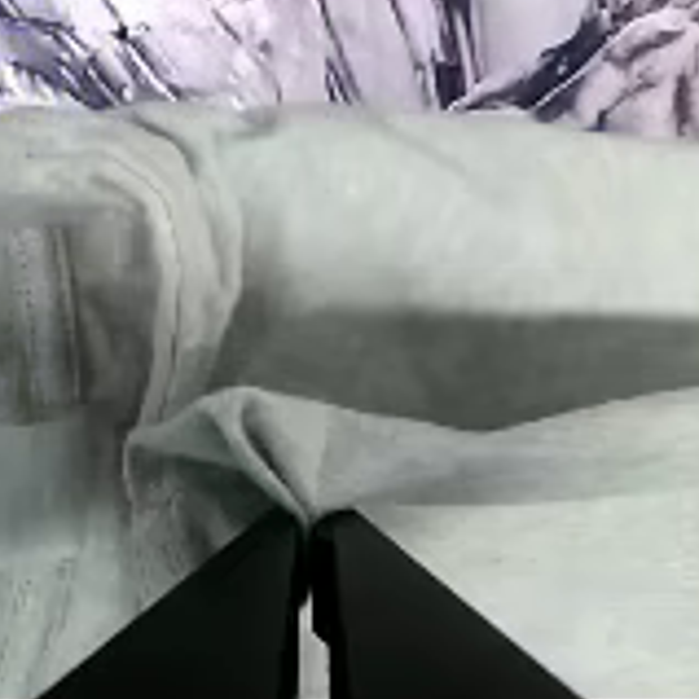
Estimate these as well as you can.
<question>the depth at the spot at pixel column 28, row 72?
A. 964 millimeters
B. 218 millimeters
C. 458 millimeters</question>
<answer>B</answer>
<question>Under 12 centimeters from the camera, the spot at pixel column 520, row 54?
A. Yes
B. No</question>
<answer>B</answer>
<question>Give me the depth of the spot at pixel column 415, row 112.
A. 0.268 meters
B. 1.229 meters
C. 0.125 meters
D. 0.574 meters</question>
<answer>A</answer>
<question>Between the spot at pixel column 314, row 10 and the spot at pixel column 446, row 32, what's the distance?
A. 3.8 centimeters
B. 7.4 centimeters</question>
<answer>A</answer>
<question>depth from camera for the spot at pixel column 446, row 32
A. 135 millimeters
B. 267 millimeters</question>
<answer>B</answer>
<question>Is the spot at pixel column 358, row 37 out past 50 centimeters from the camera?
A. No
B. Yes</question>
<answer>A</answer>
